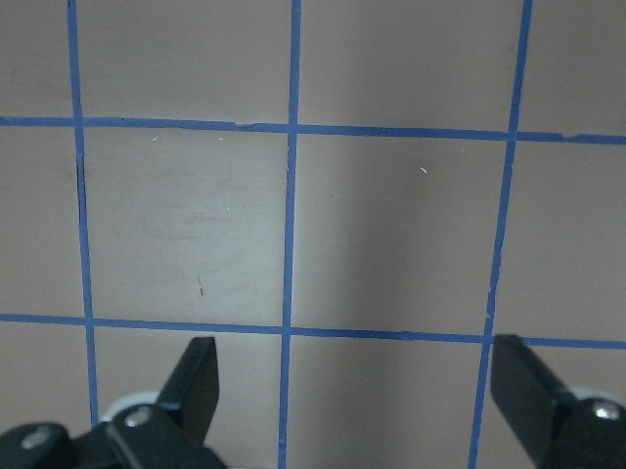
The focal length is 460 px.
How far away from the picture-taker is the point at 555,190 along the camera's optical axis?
507 millimetres

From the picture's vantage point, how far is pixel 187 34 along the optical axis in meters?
0.487

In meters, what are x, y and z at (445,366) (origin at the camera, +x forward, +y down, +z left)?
(0.554, 0.162, -0.151)

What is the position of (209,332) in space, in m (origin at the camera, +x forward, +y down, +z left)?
(0.554, 0.121, 0.135)

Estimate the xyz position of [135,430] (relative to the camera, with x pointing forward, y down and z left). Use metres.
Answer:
(0.093, 0.041, 0.038)

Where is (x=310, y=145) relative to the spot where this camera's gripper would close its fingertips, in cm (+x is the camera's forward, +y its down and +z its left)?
(34.6, -13.6, 2.3)

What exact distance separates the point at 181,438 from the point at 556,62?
1.729 ft

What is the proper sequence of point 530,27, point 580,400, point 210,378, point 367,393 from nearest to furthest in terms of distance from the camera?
point 580,400, point 210,378, point 530,27, point 367,393

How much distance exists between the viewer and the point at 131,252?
0.537 m

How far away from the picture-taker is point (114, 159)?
0.516 metres

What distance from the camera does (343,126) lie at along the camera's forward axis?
0.500m

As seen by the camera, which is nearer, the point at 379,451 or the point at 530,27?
the point at 530,27

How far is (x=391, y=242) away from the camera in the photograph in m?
0.525

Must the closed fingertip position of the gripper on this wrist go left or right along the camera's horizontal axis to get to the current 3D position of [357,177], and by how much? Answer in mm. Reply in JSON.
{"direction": "right", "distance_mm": 29}

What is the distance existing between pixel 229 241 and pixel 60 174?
8.13 inches

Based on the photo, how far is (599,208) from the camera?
20.08 inches

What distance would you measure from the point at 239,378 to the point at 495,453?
0.336 meters

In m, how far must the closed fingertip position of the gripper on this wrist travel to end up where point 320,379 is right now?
0.427

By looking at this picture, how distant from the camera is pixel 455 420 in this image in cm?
56.8

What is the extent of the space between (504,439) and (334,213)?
0.357 m

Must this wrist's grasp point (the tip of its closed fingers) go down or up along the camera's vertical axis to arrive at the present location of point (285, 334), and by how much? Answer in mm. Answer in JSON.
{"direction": "down", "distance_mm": 84}

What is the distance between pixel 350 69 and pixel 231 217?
0.687 ft

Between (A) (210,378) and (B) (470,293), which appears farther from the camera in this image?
(B) (470,293)

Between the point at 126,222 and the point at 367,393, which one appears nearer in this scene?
the point at 126,222

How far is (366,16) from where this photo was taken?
1.566ft

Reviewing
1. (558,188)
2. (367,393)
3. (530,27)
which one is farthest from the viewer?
(367,393)

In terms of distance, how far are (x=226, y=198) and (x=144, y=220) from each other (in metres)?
0.100
